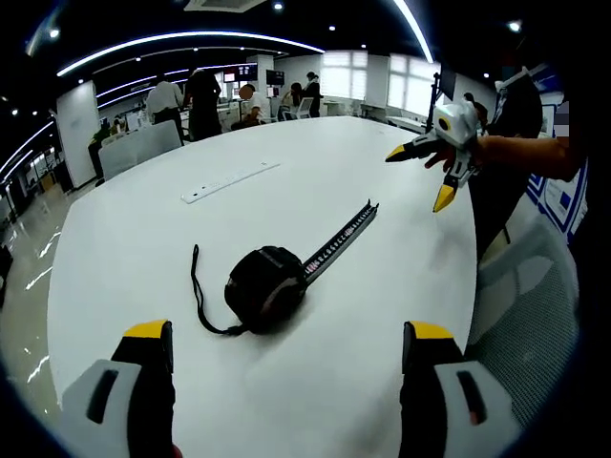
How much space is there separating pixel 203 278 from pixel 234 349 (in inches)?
4.52

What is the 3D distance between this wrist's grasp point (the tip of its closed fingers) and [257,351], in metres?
0.108

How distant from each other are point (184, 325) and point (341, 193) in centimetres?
40.0

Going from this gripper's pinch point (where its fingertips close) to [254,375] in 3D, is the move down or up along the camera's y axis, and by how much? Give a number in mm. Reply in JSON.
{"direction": "down", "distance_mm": 85}

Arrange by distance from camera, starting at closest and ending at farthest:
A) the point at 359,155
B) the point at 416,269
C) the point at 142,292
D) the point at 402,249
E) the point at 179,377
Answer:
the point at 179,377
the point at 142,292
the point at 416,269
the point at 402,249
the point at 359,155

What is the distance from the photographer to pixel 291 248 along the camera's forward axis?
1.011ft

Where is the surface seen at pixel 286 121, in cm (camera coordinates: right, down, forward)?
(-7.2, -78.6, 125.2)

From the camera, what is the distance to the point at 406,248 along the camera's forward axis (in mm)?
312

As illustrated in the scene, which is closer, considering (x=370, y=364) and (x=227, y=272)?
(x=370, y=364)

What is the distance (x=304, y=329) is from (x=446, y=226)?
385 millimetres

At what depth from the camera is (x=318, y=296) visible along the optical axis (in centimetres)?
24.5

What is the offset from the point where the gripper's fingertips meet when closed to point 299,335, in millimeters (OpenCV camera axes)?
(-1, 53, 89)

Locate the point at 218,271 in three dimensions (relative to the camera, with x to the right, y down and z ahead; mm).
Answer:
(-112, 53, 268)

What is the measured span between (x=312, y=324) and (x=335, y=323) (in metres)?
0.027

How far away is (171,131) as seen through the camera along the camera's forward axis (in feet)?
2.591

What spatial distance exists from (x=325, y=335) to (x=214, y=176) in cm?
48.7

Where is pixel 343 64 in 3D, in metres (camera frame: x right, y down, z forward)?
(1.427, -5.274, 4.489)

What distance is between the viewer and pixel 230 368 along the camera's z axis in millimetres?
169

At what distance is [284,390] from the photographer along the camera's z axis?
0.509ft

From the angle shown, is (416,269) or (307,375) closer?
(307,375)

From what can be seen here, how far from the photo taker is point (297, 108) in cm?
332.0

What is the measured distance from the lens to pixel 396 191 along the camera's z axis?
47.4 cm

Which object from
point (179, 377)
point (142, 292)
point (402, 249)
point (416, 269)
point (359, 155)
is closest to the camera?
point (179, 377)

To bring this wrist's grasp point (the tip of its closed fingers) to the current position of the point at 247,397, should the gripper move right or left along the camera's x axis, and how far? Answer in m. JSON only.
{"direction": "left", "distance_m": 0.052}

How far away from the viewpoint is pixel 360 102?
4835 millimetres

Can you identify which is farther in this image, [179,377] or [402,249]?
[402,249]

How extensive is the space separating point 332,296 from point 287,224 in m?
0.157
